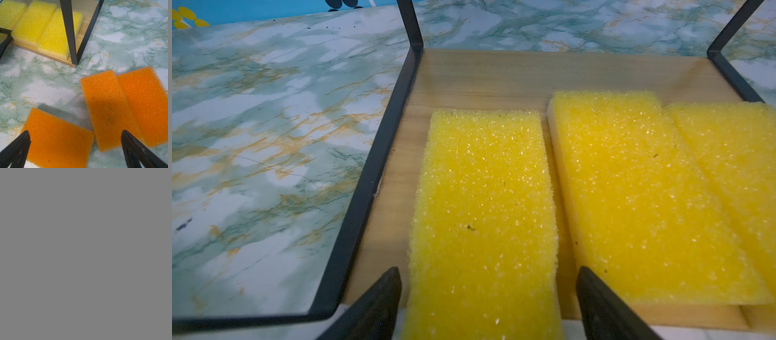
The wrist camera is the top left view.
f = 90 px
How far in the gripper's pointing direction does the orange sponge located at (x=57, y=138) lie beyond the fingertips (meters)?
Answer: Close to 0.034 meters.
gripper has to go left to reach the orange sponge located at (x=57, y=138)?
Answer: Yes.
